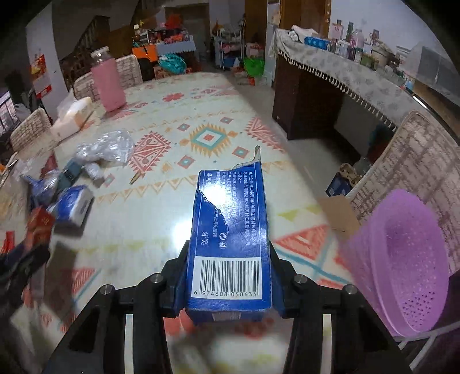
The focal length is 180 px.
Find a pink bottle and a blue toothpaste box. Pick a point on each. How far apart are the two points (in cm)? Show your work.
Pink bottle: at (106, 77), depth: about 28.2 cm
Blue toothpaste box: at (229, 277), depth: about 8.2 cm
Gap across the image: about 45.6 cm
Depth gap = 28.2 - 8.2 = 20.0 cm
Total distance = sqrt(gap across the image^2 + depth gap^2) = sqrt(45.6^2 + 20.0^2) = 49.8 cm
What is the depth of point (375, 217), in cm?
15.3
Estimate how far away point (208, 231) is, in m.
0.099
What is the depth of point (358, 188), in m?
0.446
